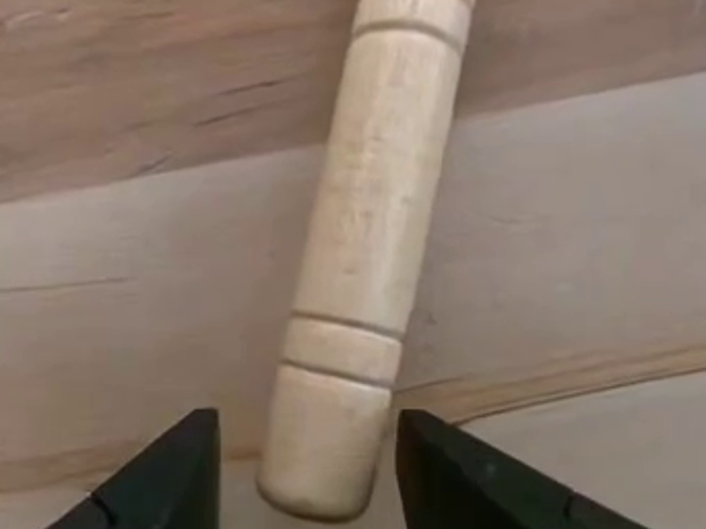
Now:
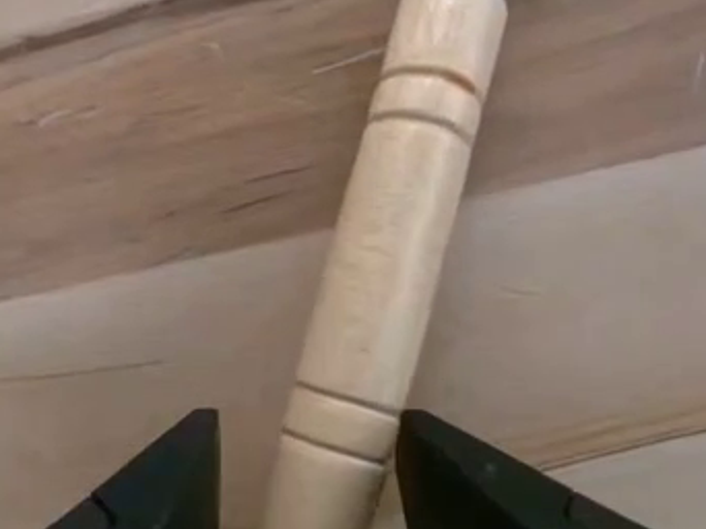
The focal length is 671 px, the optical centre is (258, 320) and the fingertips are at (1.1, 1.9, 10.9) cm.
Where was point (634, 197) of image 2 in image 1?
[632, 121]
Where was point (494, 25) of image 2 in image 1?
out of view
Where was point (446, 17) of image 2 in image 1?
out of view
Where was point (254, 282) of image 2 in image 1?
[232, 197]
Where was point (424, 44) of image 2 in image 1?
out of view
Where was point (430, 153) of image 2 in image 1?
[424, 68]
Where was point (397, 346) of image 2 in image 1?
[395, 271]
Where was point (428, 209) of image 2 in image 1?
[423, 129]
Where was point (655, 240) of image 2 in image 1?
[651, 169]
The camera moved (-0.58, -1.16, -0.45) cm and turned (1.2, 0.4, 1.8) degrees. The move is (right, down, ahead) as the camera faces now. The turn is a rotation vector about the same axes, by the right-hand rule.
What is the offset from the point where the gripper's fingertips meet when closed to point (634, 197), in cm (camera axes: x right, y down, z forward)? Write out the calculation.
In image 1: (632, 121)
Lens distortion: small
Without the rotation = (632, 121) rotated by (-1.2, -0.4, -1.8) degrees = (617, 125)
Disparity in y = 125 - 197 = -72 px
Pixels from centre = 125 - 320 = -195 px
Depth = (focal length · move down - pixels from centre · move ahead) / disparity = (671 · (-1.16) - (-195) · (-0.45)) / (-72) = (-778.36 - 87.75) / (-72) = -866.11 / (-72) = 12.0 cm
Right of the camera = (x - centre x) · depth / focal length = (634 - 258) · 12.0 / 671 = 6.7 cm
Down from the camera = (y - centre y) · depth / focal length = (197 - 320) · 12.0 / 671 = -2.2 cm
From the fingertips = (right, down, depth) - fingertips = (6.7, -2.2, 12.0) - (1.1, 1.9, 10.9) = (5.6, -4.1, 1.1) cm
Between the fingers? no
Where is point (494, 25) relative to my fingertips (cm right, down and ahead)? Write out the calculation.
In image 1: out of view, so can't triangulate
Depth ≈ 10.3 cm
Right of the camera = (x - centre x) · depth / focal length = (494 - 258) · 10.3 / 671 = 3.6 cm
Down from the camera = (y - centre y) · depth / focal length = (25 - 320) · 10.3 / 671 = -4.5 cm
From the fingertips = (right, down, depth) - fingertips = (3.6, -4.5, 10.3) - (1.1, 1.9, 10.9) = (2.5, -6.4, -0.6) cm
Between the fingers? no
